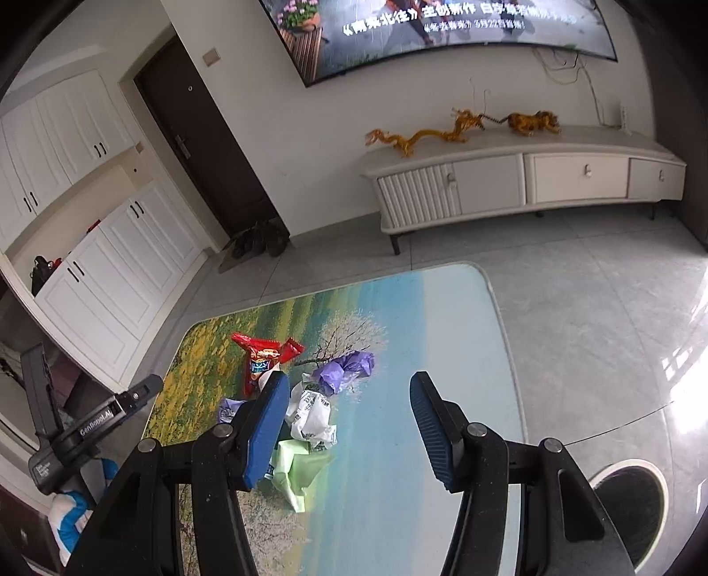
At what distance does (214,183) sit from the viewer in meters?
1.940

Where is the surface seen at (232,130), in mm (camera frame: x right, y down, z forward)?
(-607, -918, 1097)

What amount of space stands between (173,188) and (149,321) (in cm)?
110.7

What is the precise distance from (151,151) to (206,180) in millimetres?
596

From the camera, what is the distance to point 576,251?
31.62 inches

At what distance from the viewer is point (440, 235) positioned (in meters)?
1.181

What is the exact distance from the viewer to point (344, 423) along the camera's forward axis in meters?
0.266

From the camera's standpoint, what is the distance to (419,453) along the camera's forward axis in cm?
21.5

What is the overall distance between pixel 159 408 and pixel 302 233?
1318 mm

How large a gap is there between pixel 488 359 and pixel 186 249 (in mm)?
2405

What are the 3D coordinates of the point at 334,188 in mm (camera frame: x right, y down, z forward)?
(-76, -610, 1291)

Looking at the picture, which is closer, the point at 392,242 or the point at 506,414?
the point at 506,414

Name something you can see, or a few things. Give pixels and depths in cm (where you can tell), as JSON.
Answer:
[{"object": "picture-printed table", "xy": [443, 319], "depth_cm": 30.4}, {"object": "green paper", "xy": [297, 465], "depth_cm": 21.6}, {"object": "round white-rimmed bin", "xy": [633, 501]}, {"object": "white crumpled wrapper", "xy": [310, 412], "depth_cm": 23.9}, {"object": "red snack bag", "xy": [261, 355], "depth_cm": 31.7}, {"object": "white TV cabinet", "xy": [522, 177], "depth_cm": 81.2}]

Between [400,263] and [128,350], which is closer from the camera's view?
[400,263]

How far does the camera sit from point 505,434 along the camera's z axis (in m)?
0.193

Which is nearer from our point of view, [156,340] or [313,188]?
[313,188]

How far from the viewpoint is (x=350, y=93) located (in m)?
0.899

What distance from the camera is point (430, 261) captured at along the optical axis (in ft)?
3.572
